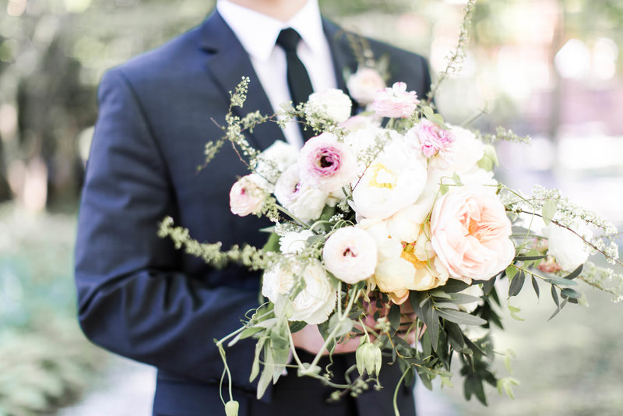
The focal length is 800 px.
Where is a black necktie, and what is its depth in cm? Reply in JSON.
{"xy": [296, 72], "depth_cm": 104.0}
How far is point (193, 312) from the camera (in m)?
0.942
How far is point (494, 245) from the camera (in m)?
0.748
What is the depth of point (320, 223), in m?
0.781
